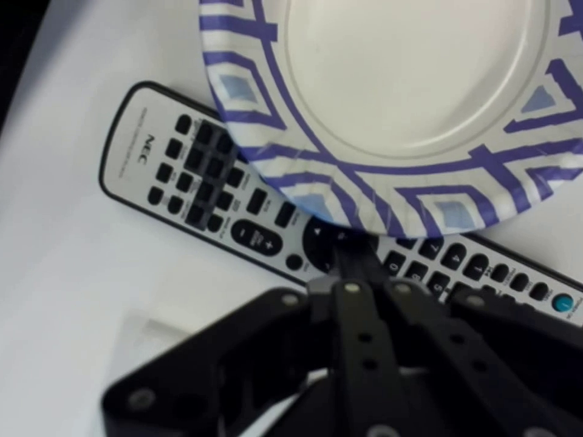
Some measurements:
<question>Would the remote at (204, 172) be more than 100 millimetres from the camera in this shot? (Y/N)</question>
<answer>Y</answer>
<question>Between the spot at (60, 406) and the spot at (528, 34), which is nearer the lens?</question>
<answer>Checking the spot at (528, 34) against the spot at (60, 406), the one with less depth is the spot at (528, 34).</answer>
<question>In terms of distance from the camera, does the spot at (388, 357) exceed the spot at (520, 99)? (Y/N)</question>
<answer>N</answer>
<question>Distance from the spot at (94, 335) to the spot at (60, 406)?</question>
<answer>The Euclidean distance from the spot at (60, 406) to the spot at (94, 335) measures 48 millimetres.</answer>
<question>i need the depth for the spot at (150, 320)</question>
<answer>The distance between the lens and the spot at (150, 320) is 213 millimetres.</answer>
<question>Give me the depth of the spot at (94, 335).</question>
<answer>The spot at (94, 335) has a depth from the camera of 216 millimetres.</answer>
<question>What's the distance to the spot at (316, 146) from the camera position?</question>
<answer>The distance between the camera and the spot at (316, 146) comes out to 172 millimetres.</answer>
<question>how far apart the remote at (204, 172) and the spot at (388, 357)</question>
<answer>As the crow flies, the remote at (204, 172) to the spot at (388, 357) is 109 millimetres.</answer>
